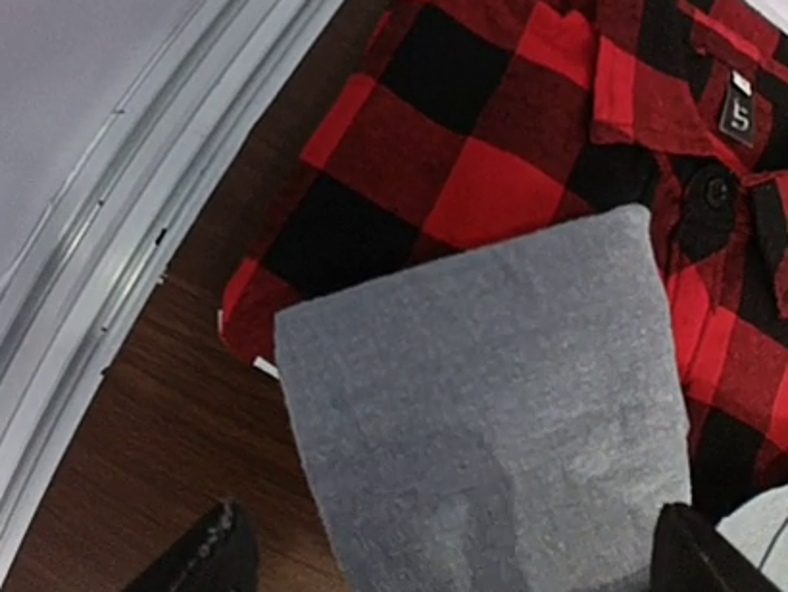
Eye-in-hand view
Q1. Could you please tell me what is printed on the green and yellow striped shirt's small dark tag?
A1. The shirt with the small dark tag is actually red and black checked, and the tag shows a 5.

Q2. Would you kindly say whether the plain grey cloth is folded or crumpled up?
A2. Neatly folded

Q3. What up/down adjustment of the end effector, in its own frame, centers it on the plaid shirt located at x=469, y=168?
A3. up 1.0 centimetres

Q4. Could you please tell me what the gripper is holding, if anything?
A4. Nothing that can clearly be seen

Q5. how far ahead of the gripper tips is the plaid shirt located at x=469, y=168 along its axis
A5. 13.7 centimetres

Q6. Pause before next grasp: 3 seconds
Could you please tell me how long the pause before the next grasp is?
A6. 3 seconds

